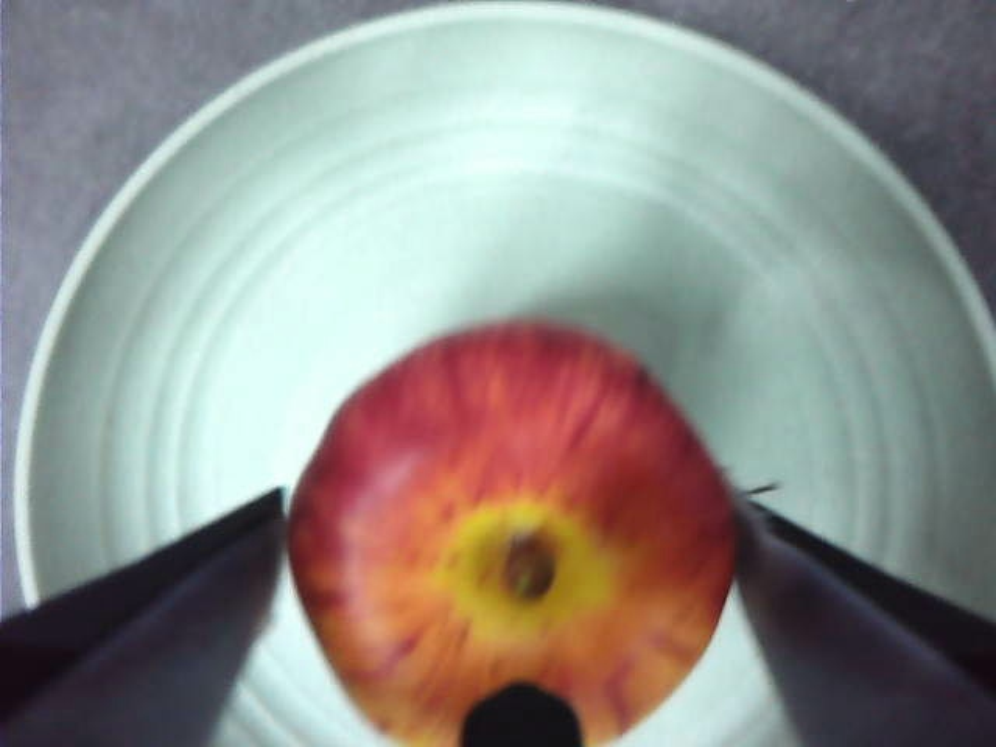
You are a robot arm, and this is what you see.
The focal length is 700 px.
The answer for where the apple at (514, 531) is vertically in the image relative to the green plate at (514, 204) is down.
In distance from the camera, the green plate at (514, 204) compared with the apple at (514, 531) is farther.
